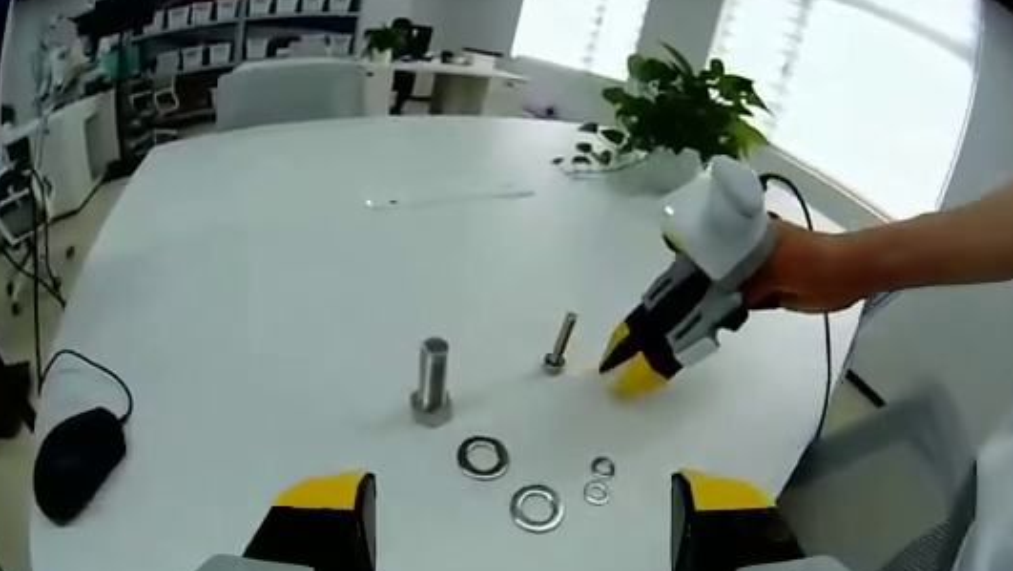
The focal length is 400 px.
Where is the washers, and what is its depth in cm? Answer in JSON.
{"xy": [481, 459], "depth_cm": 27.2}
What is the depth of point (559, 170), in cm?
87.8
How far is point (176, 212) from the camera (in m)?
0.441
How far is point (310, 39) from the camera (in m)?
3.492
